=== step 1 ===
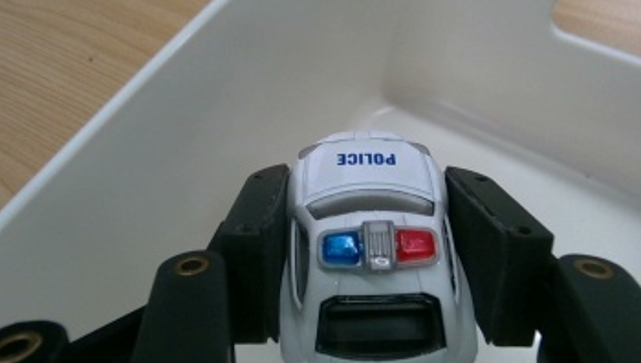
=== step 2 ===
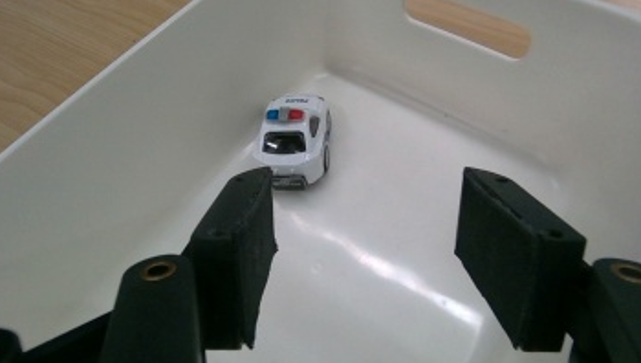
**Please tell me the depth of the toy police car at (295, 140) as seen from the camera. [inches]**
8.7 in

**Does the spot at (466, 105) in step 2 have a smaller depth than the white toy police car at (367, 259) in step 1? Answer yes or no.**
no

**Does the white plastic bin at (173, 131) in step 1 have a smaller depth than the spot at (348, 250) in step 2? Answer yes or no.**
yes

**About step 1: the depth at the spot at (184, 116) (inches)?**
4.1 in

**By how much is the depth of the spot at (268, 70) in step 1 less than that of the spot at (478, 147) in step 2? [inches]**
4.4 in

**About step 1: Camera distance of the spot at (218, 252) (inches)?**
2.9 in

